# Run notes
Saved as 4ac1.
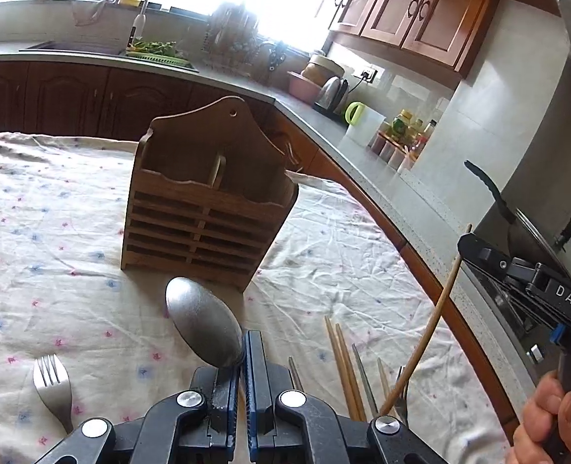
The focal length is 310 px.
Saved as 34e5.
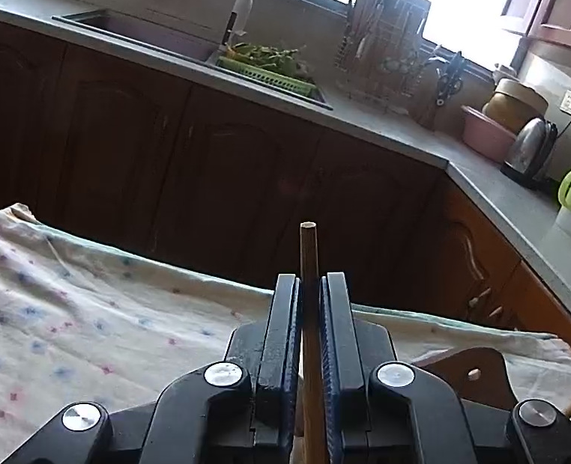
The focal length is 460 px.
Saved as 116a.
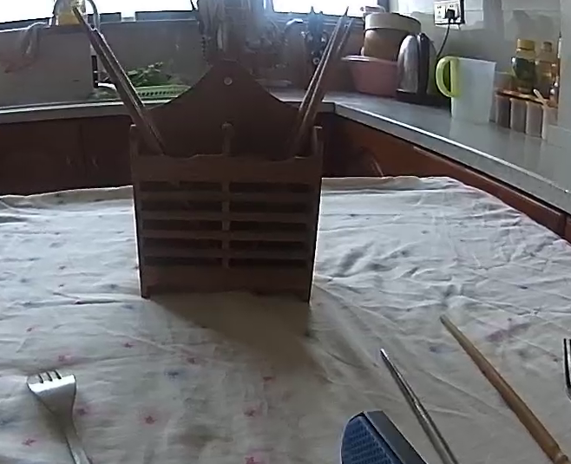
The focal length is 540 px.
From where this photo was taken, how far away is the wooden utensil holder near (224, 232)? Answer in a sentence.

The range from the camera to the wooden utensil holder near (224, 232) is 414 mm.

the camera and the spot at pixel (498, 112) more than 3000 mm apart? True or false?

false

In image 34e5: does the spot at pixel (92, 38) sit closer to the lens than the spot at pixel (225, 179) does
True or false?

true

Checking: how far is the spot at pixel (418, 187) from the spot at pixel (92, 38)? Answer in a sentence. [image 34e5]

The real-world distance between the spot at pixel (418, 187) and the spot at pixel (92, 38) is approximately 940 mm.

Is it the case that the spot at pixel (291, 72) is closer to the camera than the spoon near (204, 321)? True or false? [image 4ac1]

false

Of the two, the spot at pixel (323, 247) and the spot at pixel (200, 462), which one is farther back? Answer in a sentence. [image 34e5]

Comparing the spot at pixel (323, 247) with the spot at pixel (200, 462), the object at greater depth is the spot at pixel (323, 247).

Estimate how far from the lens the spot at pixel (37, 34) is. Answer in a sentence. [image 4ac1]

The spot at pixel (37, 34) has a depth from the camera of 962 mm.

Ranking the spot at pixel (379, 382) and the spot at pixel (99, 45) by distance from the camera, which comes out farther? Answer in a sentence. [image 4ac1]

Ranking the spot at pixel (379, 382) and the spot at pixel (99, 45) by depth, the farther comes out as the spot at pixel (99, 45).

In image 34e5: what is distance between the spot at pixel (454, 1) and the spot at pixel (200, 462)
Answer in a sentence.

The spot at pixel (454, 1) and the spot at pixel (200, 462) sit about 2021 mm from each other.

